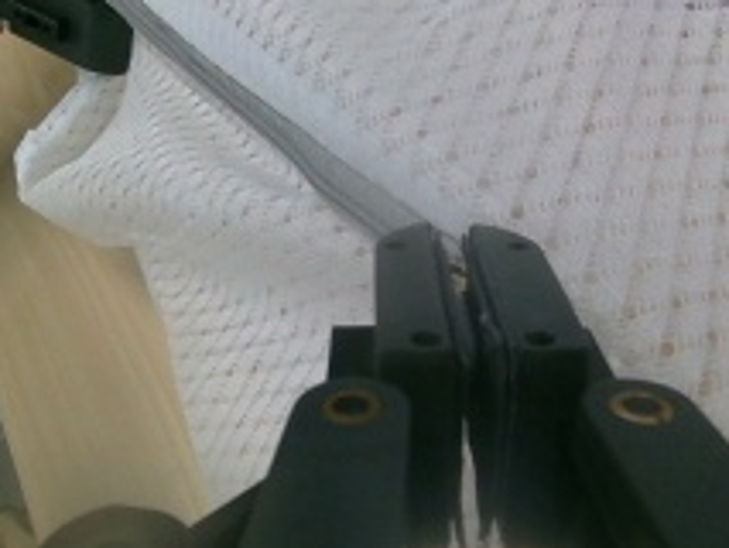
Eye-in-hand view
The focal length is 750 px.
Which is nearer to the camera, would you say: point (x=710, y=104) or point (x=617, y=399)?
point (x=617, y=399)
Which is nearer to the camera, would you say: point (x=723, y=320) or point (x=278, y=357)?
point (x=723, y=320)
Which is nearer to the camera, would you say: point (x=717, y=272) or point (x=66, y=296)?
point (x=717, y=272)
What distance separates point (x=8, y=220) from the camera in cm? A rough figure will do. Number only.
32
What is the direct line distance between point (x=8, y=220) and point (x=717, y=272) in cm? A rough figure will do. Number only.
29
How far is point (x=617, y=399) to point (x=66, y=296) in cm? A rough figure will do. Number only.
24
